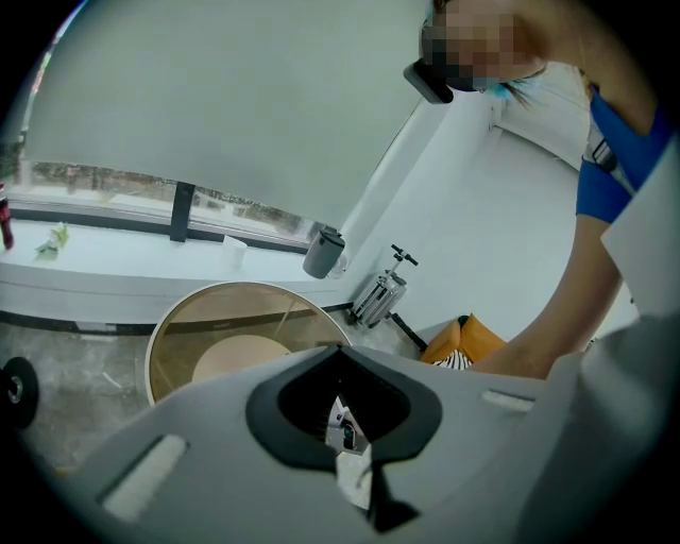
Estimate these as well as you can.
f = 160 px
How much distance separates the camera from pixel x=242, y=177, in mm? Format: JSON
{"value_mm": 583}
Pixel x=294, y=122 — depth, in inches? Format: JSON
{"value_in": 21.6}
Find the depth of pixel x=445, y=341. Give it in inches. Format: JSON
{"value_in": 46.2}
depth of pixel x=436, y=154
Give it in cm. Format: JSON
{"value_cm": 91.5}
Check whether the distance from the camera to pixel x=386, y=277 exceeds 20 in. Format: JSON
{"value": true}
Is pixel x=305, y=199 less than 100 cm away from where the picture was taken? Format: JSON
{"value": true}
